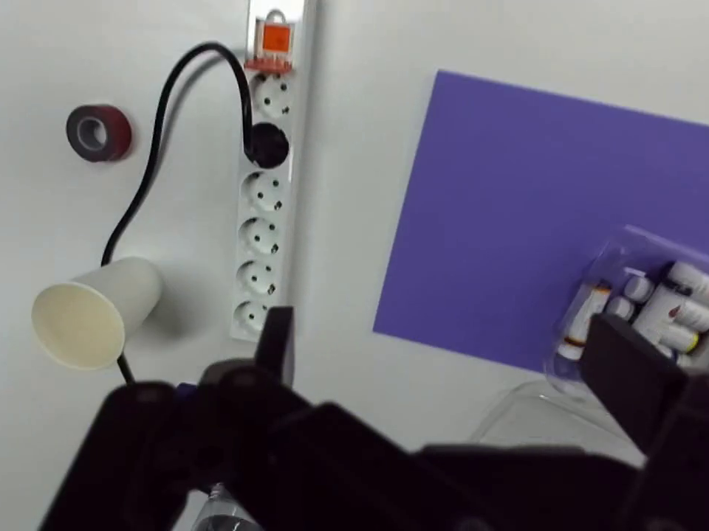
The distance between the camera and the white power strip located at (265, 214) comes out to 49 cm.
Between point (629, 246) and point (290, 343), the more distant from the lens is point (629, 246).
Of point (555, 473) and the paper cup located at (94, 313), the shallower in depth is point (555, 473).
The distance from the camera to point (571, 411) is 56 cm.
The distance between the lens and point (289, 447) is 9 cm.
